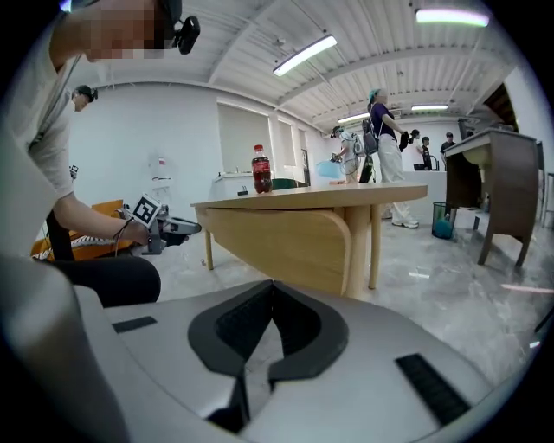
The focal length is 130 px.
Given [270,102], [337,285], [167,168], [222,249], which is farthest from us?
[270,102]

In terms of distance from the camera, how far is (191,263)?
0.910 m

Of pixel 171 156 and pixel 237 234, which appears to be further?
pixel 171 156

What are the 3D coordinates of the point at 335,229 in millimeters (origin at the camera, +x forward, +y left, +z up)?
(110, -53, -10)

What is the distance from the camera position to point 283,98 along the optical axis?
9.032 feet

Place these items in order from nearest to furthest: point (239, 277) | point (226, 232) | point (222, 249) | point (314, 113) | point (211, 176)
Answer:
point (226, 232) < point (239, 277) < point (222, 249) < point (211, 176) < point (314, 113)

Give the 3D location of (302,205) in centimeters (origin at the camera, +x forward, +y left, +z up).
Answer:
(12.8, -2.7, 1.3)

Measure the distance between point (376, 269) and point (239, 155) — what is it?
3.074m

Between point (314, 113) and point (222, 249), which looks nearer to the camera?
point (222, 249)

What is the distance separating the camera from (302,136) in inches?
172.43

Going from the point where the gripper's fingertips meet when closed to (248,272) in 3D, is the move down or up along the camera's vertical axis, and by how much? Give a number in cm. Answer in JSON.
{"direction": "down", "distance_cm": 27.7}

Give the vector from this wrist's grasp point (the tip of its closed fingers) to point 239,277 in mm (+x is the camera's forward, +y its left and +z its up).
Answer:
(609, 207, -292)

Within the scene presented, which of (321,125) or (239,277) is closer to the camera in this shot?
(239,277)

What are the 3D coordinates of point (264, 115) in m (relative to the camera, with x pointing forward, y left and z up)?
(3.075, 0.315, 2.869)

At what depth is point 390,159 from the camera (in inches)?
41.25

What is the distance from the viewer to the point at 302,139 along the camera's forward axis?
14.471 ft

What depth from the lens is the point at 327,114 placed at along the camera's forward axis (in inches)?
143.03

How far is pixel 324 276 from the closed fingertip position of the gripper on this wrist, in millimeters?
64

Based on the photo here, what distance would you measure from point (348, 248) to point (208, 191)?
250.0cm

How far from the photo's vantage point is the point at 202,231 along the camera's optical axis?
6.221 feet

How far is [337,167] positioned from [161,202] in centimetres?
297.6

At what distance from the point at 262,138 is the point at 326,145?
341.3 centimetres

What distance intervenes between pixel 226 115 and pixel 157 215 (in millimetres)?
3191

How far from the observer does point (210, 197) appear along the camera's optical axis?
7.326 feet

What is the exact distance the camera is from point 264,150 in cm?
321.4

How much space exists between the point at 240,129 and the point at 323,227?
339.8cm

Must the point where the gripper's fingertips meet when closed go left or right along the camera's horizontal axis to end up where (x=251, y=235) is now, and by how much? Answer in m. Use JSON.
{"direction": "left", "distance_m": 0.033}
